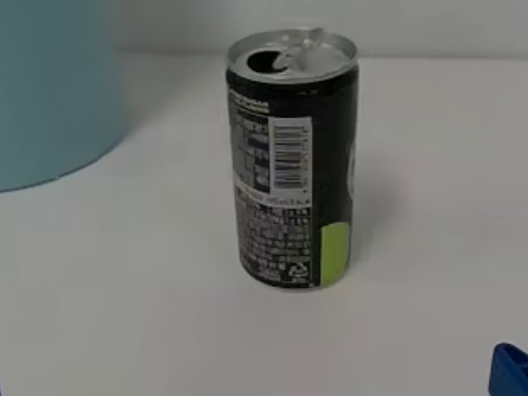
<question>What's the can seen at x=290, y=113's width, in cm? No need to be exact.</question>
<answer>The width of the can seen at x=290, y=113 is 5 cm.</answer>
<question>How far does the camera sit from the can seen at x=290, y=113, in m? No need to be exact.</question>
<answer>In this image, the depth of the can seen at x=290, y=113 is roughly 0.24 m.</answer>
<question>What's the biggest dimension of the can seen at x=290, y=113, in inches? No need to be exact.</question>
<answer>Measured along its longest side, the can seen at x=290, y=113 is about 4 in.</answer>
